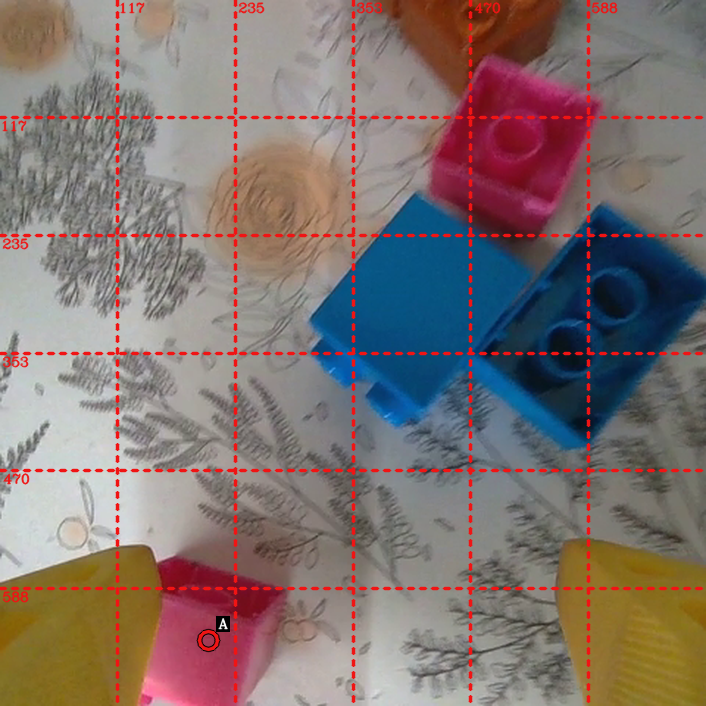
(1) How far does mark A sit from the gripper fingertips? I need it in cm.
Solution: around 4 cm
